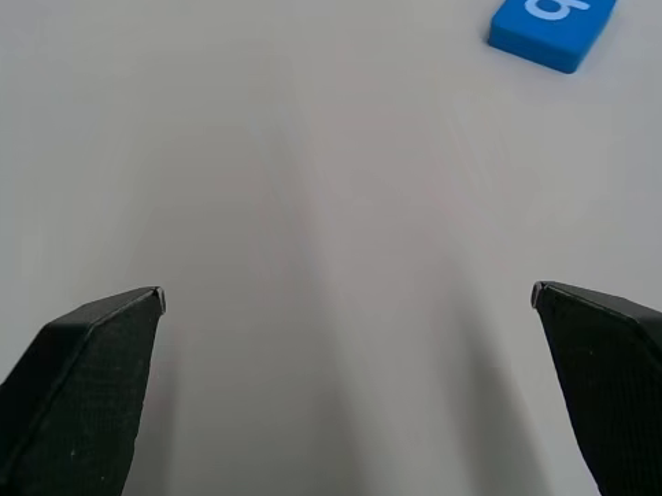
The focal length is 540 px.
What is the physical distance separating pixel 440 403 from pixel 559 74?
122 mm

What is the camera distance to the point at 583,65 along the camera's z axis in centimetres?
18.5

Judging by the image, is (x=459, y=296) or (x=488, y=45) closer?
(x=459, y=296)

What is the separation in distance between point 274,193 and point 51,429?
111 millimetres

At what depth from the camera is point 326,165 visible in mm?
168

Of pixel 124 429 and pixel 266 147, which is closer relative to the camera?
pixel 124 429

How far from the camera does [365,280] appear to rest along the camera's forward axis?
146 mm

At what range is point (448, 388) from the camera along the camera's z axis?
0.425 ft

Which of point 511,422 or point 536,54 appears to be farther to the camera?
point 536,54

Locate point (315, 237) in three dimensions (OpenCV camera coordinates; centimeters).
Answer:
(-0.4, -0.3, 15.5)

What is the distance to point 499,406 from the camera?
0.126 m

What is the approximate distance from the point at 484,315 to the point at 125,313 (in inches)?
3.51

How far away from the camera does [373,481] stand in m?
0.120

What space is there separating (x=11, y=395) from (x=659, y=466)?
3.10 inches

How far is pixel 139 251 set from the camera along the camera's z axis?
0.155 meters

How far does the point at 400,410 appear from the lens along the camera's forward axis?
128mm

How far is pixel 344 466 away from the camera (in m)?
0.122

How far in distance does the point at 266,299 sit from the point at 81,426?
8.0 centimetres

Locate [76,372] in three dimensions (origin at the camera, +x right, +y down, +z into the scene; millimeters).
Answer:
(-32, 15, 67)

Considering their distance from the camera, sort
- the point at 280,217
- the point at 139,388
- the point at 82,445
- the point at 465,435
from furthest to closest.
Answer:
the point at 280,217 → the point at 465,435 → the point at 139,388 → the point at 82,445

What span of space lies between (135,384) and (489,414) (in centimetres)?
8.0

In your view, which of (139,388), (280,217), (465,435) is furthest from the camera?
(280,217)

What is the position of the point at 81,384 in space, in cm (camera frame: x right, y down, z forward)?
(-3.2, 1.7, 6.8)
